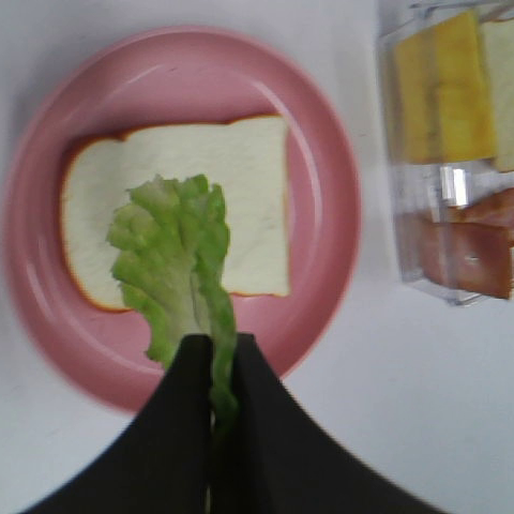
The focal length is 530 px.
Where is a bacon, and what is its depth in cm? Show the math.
Location: (479, 268)
Opposite edges: (462, 288), (467, 223)
Apparent span = sqrt((467 - 462)^2 + (288 - 223)^2) = 65 px
Real span: about 4.1 cm
Depth = focal length * real span / apparent span = 530 * 4.1 / 65 = 33.4 cm
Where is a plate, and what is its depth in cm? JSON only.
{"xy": [177, 74], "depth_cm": 29.7}
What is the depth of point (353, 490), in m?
0.06
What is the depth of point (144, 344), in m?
0.30
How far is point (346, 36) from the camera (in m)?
0.35
